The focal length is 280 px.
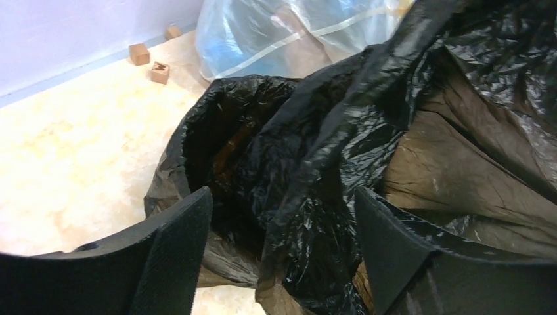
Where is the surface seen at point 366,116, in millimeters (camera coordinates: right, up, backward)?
(49, 24, -165)

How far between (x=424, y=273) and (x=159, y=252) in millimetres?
75

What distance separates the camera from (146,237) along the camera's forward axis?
0.267ft

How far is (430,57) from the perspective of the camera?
16.5 cm

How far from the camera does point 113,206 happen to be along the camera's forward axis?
452mm

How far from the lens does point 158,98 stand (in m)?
0.580

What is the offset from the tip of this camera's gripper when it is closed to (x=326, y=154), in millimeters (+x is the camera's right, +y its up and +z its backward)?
(25, 21, -15)

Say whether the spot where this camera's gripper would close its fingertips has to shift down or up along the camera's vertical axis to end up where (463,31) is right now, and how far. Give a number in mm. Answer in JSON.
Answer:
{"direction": "up", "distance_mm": 94}

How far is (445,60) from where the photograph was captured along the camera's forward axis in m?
0.173

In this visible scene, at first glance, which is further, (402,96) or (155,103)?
(155,103)

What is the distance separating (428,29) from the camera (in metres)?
0.156

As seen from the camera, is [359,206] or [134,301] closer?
[134,301]

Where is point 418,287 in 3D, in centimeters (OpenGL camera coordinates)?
(3.7, -3.6, -7.8)

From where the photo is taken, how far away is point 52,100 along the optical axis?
1.640 feet

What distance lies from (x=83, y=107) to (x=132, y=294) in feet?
1.855

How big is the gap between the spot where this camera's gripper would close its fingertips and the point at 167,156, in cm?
16.7

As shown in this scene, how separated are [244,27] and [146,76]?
24.1cm

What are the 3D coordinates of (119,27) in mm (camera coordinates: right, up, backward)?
(-335, 266, -573)

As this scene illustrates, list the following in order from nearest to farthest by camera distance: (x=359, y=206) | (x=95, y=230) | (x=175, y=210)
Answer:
(x=175, y=210) → (x=359, y=206) → (x=95, y=230)

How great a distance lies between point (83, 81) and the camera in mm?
538

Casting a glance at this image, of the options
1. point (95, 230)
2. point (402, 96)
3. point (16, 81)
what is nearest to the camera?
point (402, 96)

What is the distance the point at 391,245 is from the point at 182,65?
0.655m

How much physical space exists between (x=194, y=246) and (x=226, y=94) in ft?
0.796

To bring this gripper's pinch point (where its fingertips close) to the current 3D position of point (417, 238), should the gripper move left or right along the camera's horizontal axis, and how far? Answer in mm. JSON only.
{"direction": "right", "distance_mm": 39}

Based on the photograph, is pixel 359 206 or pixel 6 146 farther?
pixel 6 146

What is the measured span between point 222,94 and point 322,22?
0.248 meters

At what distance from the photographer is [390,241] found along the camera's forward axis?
9.7cm
